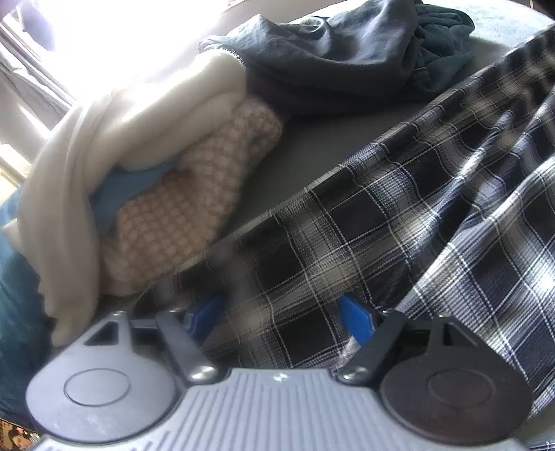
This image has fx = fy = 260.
Find the depth of point (428, 108).
a: 7.3 cm b: 29.2 cm c: 11.6 cm d: 18.4 cm
Answer:
d
How far back from the lens is point (357, 255)?
a: 7.9 cm b: 16.2 cm
Answer:
b
What's the depth to point (154, 192)?
a: 16.0 cm b: 24.0 cm c: 54.0 cm d: 36.0 cm
Answer:
b
As seen in the photo, which lies farther from the camera: point (191, 23) or point (262, 250)?
a: point (191, 23) b: point (262, 250)
Answer:
a
Tell me the distance between the camera and point (472, 120).
a: 32.8 cm b: 15.7 cm c: 22.7 cm
Answer:
b
Camera distance of point (437, 222)?
a: 4.3 cm b: 14.2 cm c: 25.8 cm d: 7.8 cm
Answer:
b
How far is point (262, 250) from point (428, 108)?
a: 19.3 cm b: 9.2 cm c: 4.4 cm
Answer:
a
If you stretched a string from point (437, 222) straight to point (357, 255), how long would it be?
a: 0.7 cm b: 5.7 cm c: 2.9 cm d: 1.5 cm
Answer:
b
